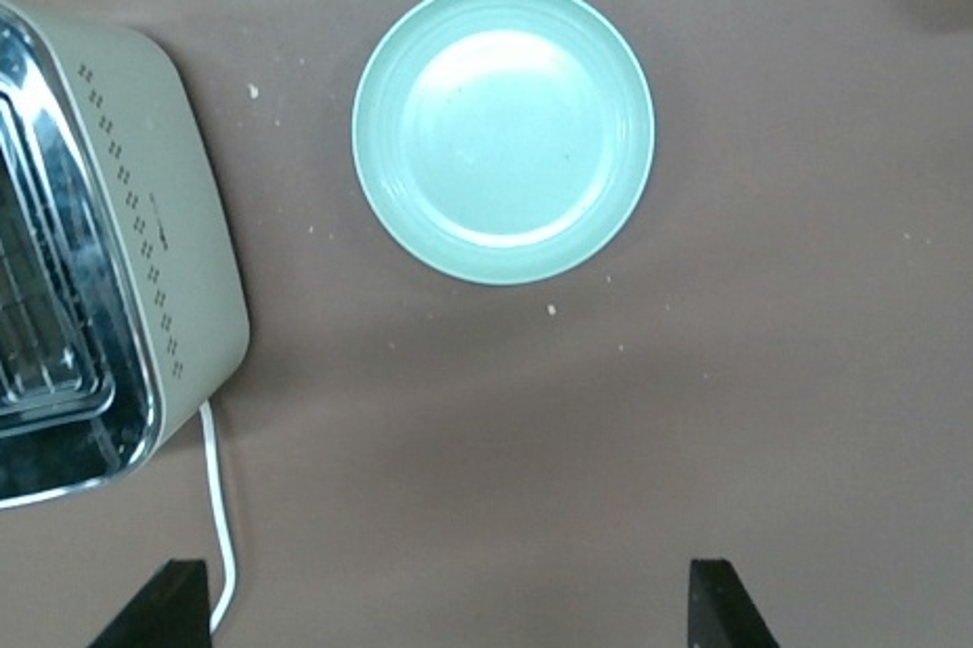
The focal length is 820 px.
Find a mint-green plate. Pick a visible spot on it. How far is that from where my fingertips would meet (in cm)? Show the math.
Where the fingertips would meet: at (453, 576), depth ≈ 16.4 cm
Mint-green plate: at (504, 122), depth ≈ 54.9 cm
Forward = object depth − fingertip depth = 54.9 − 16.4 = 38.5 cm
Right of the fingertips ≈ 1.0 cm
Down from the fingertips ≈ -16.1 cm
Total distance = √(forward² + right² + down²) = √(38.5² + 1.0² + (-16.1)²) = 41.7 cm
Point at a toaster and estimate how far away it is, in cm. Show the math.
Location: (38, 307)
Opposite edges: (37, 11), (37, 500)
Size in the image = 500 − 11 = 489 px
Physical size ≈ 24.1 cm
Depth = focal length × physical size / size in the image = 820 × 24.1 / 489 = 40.4 cm
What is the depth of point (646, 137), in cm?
53.8
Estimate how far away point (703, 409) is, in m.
0.599
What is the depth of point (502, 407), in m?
0.595
